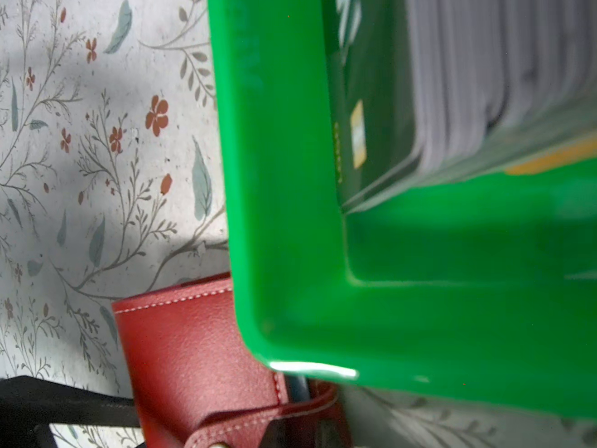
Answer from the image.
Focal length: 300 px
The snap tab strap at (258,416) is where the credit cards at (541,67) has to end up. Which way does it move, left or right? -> left
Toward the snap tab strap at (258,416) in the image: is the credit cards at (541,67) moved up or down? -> down
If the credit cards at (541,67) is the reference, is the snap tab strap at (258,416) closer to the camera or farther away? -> farther
